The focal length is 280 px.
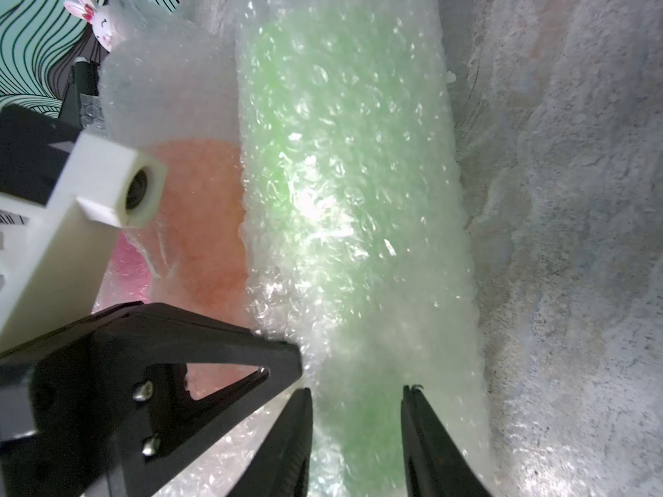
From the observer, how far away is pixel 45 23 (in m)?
0.45

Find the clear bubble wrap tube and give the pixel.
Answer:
(350,181)

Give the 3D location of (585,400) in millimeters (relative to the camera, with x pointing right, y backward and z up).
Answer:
(103, -108, -58)

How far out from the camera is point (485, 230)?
0.433 feet

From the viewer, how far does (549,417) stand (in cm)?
11.5

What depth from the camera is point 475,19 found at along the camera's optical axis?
139mm

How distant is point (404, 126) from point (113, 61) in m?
0.21

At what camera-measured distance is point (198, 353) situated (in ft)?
0.39

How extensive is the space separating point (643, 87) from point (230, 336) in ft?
0.63

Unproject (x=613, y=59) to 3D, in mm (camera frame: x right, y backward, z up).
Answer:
(114, -105, 71)

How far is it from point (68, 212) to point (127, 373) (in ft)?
0.20

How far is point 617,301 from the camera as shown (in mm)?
102

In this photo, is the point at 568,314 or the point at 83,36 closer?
the point at 568,314

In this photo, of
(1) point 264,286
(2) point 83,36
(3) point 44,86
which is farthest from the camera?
(3) point 44,86

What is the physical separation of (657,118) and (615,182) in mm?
24

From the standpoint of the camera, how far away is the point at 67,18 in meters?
0.45

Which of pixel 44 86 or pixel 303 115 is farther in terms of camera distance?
pixel 44 86

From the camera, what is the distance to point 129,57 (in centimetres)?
19.1
